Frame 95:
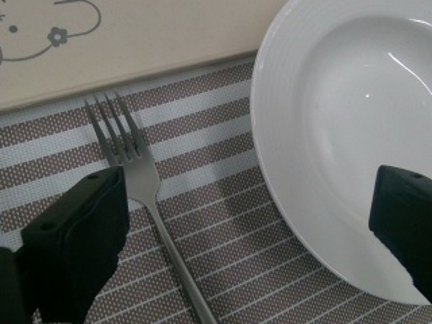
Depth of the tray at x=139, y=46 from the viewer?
Around 0.185 meters
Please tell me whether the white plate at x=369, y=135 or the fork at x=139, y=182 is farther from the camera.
The white plate
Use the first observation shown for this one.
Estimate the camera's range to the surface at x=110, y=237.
Around 0.083 meters
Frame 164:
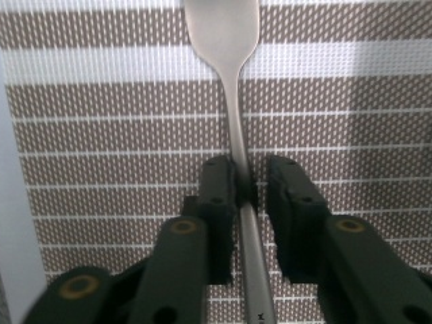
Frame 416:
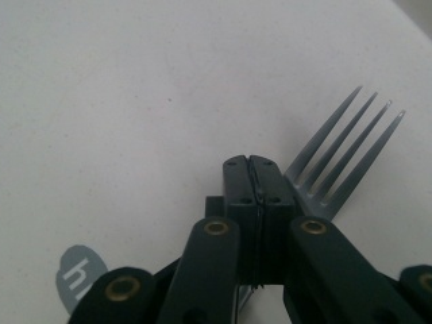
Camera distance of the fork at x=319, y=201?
Around 0.094 meters
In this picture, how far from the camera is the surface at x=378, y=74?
Around 0.128 meters
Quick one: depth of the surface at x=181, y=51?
Around 0.135 meters
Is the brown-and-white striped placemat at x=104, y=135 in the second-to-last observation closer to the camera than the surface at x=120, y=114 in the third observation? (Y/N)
Y
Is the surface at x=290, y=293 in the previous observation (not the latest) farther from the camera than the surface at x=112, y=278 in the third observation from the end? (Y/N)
N
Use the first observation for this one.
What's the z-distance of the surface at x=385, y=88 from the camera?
Around 0.208 meters
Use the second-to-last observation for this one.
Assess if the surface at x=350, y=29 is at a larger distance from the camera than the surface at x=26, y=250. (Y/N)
N
